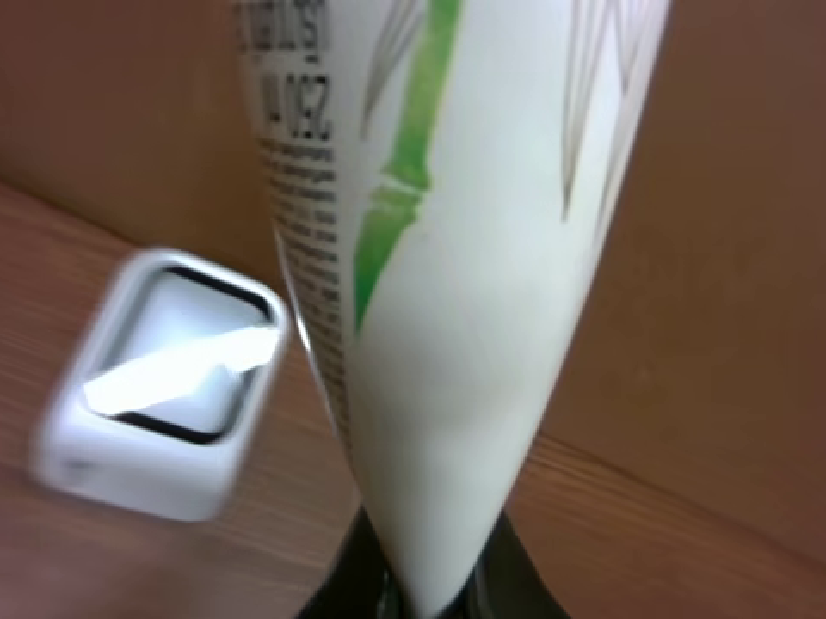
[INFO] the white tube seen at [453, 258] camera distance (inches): 2.3
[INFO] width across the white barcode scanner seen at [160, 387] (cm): 9.8
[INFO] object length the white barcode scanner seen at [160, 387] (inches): 5.8
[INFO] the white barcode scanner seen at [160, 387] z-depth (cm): 29.7
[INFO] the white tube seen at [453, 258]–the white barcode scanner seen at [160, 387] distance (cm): 28.4
